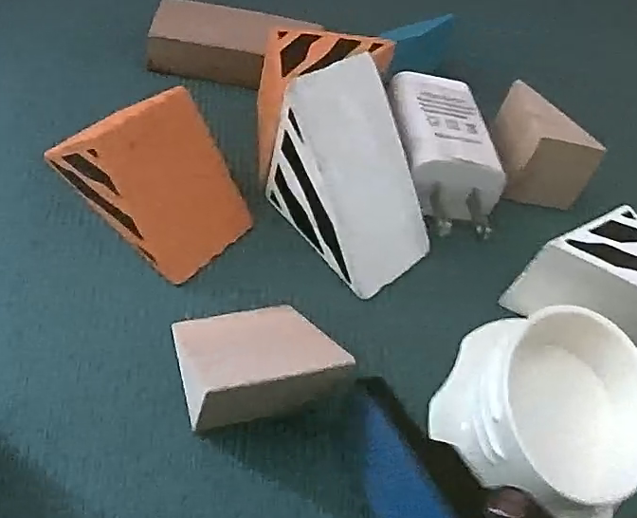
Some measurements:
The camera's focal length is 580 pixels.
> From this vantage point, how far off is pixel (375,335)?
about 143 mm
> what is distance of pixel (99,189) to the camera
about 133 mm
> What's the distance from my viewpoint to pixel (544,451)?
about 123 mm
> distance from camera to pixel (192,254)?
about 139 mm
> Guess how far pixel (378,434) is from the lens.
about 105 mm
